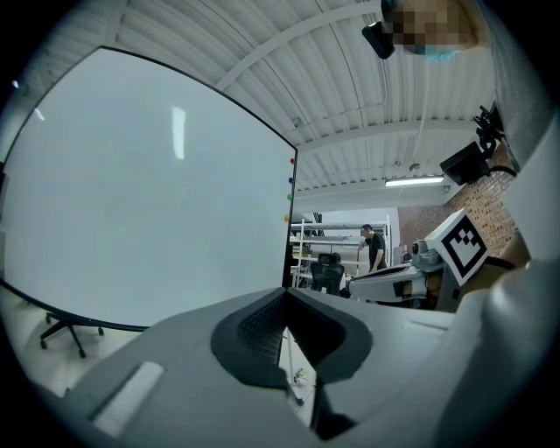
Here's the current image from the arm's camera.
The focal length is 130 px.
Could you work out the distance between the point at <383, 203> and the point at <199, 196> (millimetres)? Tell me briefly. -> A string stretched from the point at <383, 203> to the point at <199, 196> would measure 3778 mm.
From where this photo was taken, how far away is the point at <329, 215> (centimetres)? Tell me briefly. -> Relative to the camera, the point at <329, 215> sits at a depth of 567.5 cm.
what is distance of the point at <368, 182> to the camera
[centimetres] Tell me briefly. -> Seen from the camera, the point at <368, 182> lies at a depth of 277.6 cm.
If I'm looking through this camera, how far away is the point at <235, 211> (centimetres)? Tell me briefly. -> The point at <235, 211> sits 45.2 cm from the camera.
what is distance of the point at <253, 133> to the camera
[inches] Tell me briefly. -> Along the camera's viewing axis, the point at <253, 133> is 20.9 in out.
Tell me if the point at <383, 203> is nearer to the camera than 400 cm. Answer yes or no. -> yes
